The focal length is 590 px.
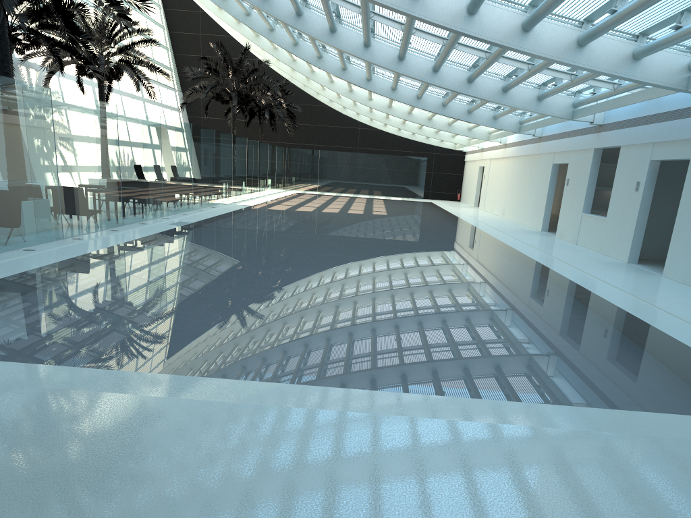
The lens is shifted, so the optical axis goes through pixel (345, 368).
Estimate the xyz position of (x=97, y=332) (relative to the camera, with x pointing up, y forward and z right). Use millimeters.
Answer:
(358, 5814, -2451)

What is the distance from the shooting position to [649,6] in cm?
745

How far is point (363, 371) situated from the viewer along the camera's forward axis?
17.1 feet

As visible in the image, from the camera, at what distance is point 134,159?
14.3 metres

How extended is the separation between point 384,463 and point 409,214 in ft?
74.7

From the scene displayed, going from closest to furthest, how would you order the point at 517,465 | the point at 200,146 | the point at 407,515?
1. the point at 407,515
2. the point at 517,465
3. the point at 200,146

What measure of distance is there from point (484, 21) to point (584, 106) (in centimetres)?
717

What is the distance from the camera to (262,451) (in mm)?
3551

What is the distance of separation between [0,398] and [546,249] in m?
13.8

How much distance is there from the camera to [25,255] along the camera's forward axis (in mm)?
9411

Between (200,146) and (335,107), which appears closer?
(200,146)

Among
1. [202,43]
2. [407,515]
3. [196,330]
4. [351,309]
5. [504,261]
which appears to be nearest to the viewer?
[407,515]

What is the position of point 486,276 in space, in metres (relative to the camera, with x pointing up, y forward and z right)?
(1.68, 10.74, 2.57)

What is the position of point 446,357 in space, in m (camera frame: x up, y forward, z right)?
(0.10, 5.78, 0.99)

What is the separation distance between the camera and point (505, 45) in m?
9.89

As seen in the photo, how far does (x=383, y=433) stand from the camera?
154 inches

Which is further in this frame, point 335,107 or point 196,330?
point 335,107

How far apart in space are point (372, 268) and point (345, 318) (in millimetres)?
3953

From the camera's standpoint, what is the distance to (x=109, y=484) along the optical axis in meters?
3.08

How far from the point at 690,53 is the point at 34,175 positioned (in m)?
11.4

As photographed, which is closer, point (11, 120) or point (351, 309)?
point (351, 309)

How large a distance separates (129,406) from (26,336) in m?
2.20

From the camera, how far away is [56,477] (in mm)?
3112
